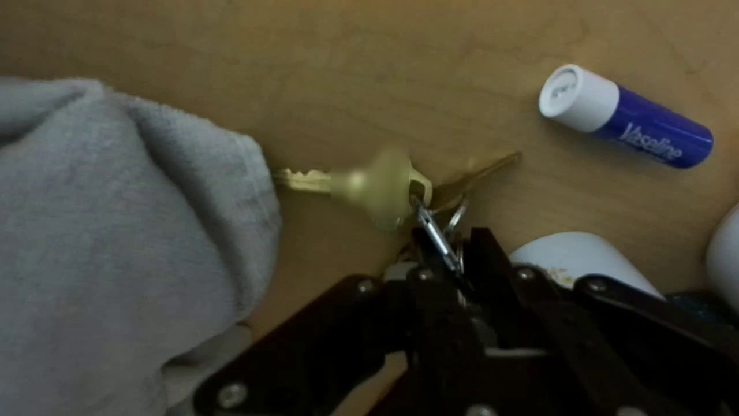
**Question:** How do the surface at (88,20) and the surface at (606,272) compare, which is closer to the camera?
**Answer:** The closer one is the surface at (88,20).

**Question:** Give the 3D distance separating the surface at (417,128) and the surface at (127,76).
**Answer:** Close to 10.1 cm.

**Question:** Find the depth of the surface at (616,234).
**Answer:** Looks like 20.9 cm.

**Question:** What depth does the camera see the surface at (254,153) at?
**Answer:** 14.5 cm from the camera.

